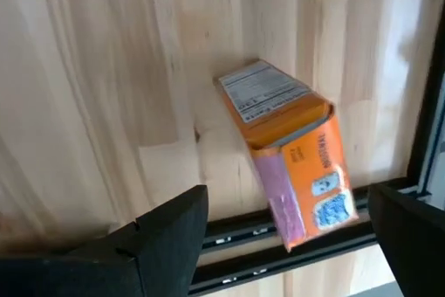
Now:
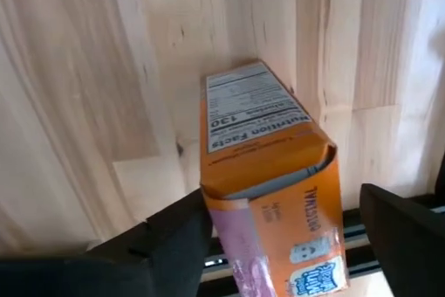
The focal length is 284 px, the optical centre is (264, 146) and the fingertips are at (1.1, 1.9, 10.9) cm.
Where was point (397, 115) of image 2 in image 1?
[375, 107]
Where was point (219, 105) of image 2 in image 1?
[239, 95]
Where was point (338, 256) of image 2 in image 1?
[346, 189]
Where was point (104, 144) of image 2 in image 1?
[131, 130]
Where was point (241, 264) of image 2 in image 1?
[278, 199]
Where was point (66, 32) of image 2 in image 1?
[110, 31]
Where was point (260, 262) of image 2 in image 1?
[292, 196]
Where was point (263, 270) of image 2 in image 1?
[294, 203]
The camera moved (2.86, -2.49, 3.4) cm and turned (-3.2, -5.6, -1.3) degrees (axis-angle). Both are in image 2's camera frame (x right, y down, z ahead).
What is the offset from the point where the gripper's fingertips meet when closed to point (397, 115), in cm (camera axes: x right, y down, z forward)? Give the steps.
In image 1: (375, 107)
Lens distortion: small
With the camera's turn undone = (375, 107) rotated by (3.2, 5.6, 1.3) degrees = (411, 92)
Shift in y = 92 - 115 = -23 px
Pixels from centre = 92 - 146 = -54 px
Depth = (focal length * move down - pixels from centre * move ahead) / shift = (284 * (-2.49) - (-54) * 3.4) / (-23) = (-707.16 - (-183.6)) / (-23) = -523.56 / (-23) = 22.8 cm
Right of the camera = (x - centre x) * depth / focal length = (397 - 264) * 22.8 / 284 = 10.7 cm
Down from the camera = (y - centre y) * depth / focal length = (115 - 146) * 22.8 / 284 = -2.5 cm
Offset = (right, down, depth) - fingertips = (10.7, -2.5, 22.8) - (1.1, 1.9, 10.9) = (9.6, -4.4, 11.9) cm
If I closed now, would that point be between the fingertips? no
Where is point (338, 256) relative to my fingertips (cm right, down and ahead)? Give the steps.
In image 1: (346, 189)
Lens distortion: small
With the camera's turn undone = (346, 189) rotated by (3.2, 5.6, 1.3) degrees = (375, 176)
Shift in y = 176 - 256 = -80 px
Pixels from centre = 176 - 146 = 30 px
Depth = (focal length * move down - pixels from centre * move ahead) / shift = (284 * (-2.49) - 30 * 3.4) / (-80) = (-707.16 - 102) / (-80) = -809.16 / (-80) = 10.1 cm
Right of the camera = (x - centre x) * depth / focal length = (338 - 264) * 10.1 / 284 = 2.6 cm
Down from the camera = (y - centre y) * depth / focal length = (256 - 146) * 10.1 / 284 = 3.9 cm
Offset = (right, down, depth) - fingertips = (2.6, 3.9, 10.1) - (1.1, 1.9, 10.9) = (1.5, 2.0, -0.8) cm
If I closed now, would that point be between the fingertips? maybe
